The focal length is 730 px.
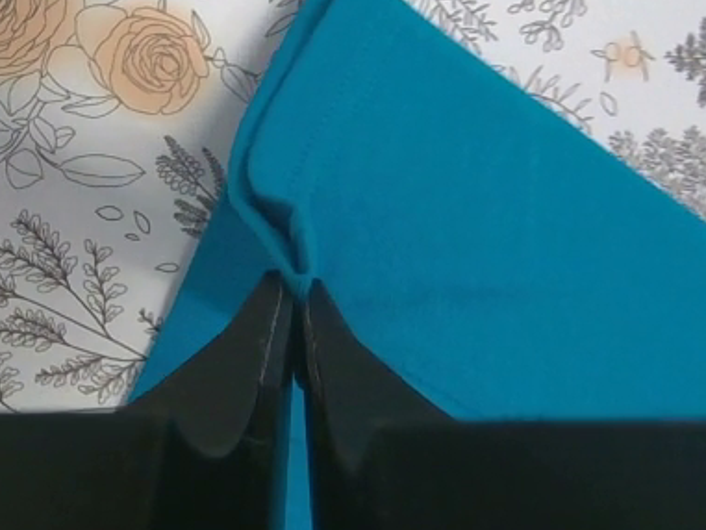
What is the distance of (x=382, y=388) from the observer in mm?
90

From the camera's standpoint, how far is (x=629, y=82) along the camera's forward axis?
244 mm

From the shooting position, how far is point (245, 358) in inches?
3.89

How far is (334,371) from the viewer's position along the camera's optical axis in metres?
0.10

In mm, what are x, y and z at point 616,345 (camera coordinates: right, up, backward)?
(89, -27, -258)

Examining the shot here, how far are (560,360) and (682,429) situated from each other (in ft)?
0.73

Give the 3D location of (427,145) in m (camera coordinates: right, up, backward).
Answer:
(0.021, 0.035, -0.213)

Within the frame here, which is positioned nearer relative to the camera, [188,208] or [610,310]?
[188,208]

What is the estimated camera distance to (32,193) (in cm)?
17.3

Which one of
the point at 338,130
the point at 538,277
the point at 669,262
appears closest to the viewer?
the point at 338,130

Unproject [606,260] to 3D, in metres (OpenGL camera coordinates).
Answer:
(0.084, 0.002, -0.249)

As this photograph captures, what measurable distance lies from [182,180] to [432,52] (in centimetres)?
8.1

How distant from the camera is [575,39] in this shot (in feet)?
0.76

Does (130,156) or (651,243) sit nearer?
(130,156)

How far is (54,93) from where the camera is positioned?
0.557 ft

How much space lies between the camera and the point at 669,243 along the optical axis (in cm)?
26.0

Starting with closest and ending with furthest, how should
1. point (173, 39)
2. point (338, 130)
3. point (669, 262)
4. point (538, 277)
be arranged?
point (173, 39), point (338, 130), point (538, 277), point (669, 262)

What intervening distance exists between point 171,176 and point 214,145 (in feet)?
0.05

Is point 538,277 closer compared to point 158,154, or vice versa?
point 158,154

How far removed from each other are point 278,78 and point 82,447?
16.9 centimetres

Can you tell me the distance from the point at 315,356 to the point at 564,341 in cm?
16.6

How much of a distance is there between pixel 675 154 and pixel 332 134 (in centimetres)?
13.2

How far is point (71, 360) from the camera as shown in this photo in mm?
188
